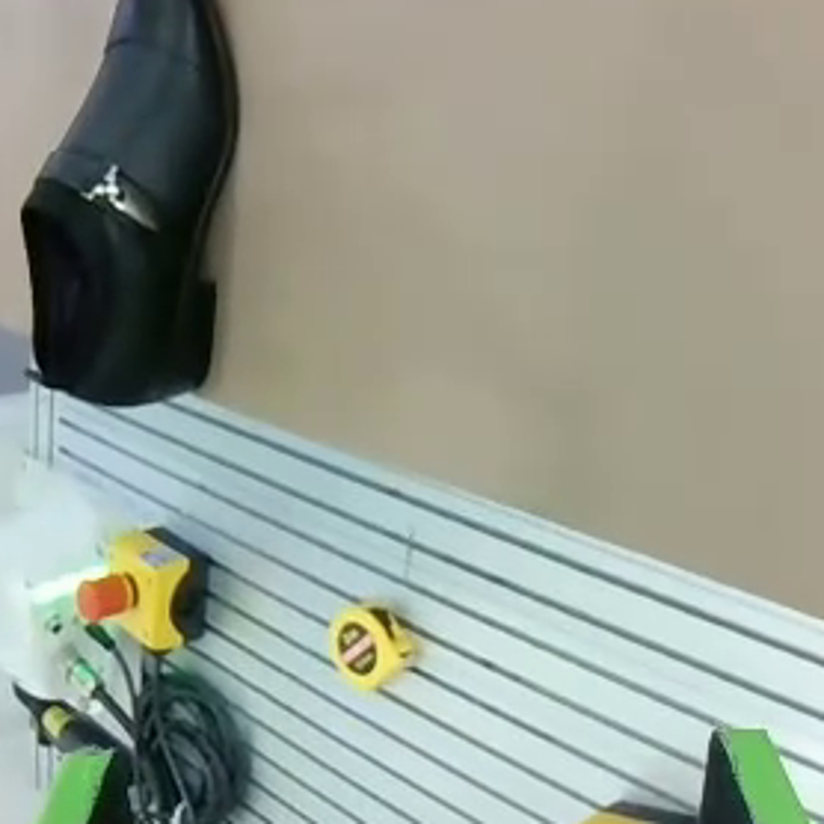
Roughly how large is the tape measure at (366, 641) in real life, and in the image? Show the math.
Physical span ≈ 6.0 cm
Edge pixels: (344, 610), (392, 678)
Apparent span = √((392 − 344)² + (678 − 610)²) = 83 px
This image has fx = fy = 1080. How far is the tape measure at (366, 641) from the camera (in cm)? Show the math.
Depth = focal length × physical span / apparent span = 1080 × 6.0 / 83 = 78.1 cm
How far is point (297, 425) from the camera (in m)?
0.589
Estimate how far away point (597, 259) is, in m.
0.448
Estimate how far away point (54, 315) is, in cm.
58.7
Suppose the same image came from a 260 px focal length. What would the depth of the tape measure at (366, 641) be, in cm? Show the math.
Depth = focal length × physical span / apparent span = 260 × 6.0 / 83 = 18.8 cm
